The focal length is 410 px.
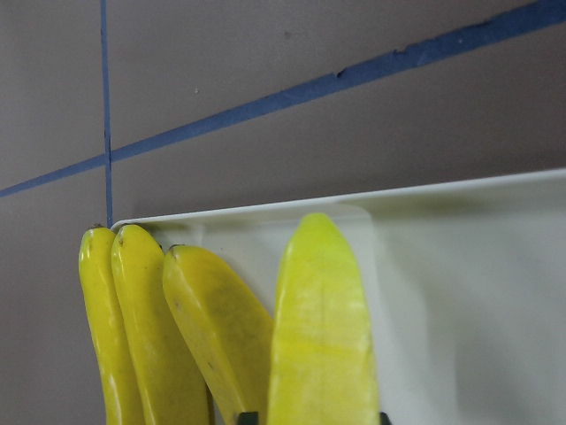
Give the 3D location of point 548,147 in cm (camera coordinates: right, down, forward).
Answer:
(8.9, -2.3, 13.8)

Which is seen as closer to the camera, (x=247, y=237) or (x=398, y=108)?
(x=398, y=108)

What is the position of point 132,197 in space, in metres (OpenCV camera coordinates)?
(-0.120, -0.013, 0.326)

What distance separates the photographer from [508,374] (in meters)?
0.145

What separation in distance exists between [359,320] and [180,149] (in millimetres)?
191

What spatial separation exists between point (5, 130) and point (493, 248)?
2.024ft

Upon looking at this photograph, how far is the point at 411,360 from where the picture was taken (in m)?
0.169

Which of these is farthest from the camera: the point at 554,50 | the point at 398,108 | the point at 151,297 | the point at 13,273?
the point at 13,273

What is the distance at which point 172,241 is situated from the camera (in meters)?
0.285

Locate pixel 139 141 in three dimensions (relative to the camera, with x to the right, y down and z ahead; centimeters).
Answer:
(-11.2, -5.7, 31.8)

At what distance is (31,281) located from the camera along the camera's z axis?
48.3 cm

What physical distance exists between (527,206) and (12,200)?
1.908ft

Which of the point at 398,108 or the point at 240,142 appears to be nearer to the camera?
the point at 398,108

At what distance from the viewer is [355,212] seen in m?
0.186

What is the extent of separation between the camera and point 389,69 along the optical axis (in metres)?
0.177

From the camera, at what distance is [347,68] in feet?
0.629

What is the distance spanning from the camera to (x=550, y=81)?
0.452 feet

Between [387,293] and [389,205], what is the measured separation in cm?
3.8

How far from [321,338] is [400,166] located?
82 mm

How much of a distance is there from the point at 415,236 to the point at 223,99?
14.6cm

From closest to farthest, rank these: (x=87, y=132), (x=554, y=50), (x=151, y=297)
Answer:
(x=554, y=50), (x=151, y=297), (x=87, y=132)

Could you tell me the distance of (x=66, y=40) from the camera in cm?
41.1

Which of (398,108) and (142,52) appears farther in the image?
(142,52)
